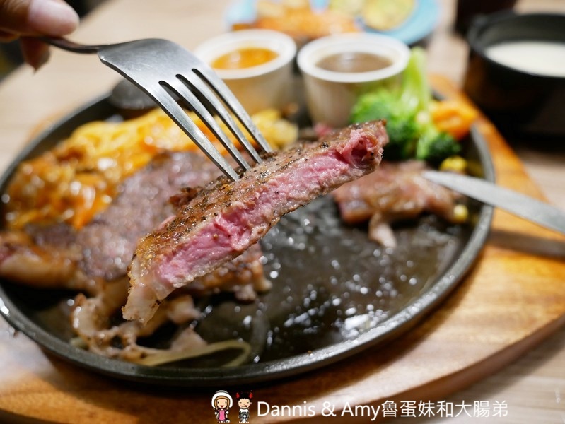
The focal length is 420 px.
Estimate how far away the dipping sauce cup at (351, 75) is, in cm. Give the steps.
Endpoints: (296, 60), (409, 60)
Actual size ≈ 7.1 cm
Apparent size = 409 - 296 = 113 px
Distance from the camera = focal length · actual size / apparent size = 420 · 7.1 / 113 = 26.4 cm
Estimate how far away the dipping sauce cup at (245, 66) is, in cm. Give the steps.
Endpoints: (193, 52), (296, 52)
Actual size ≈ 6.8 cm
Apparent size = 296 - 193 = 103 px
Distance from the camera = focal length · actual size / apparent size = 420 · 6.8 / 103 = 27.7 cm
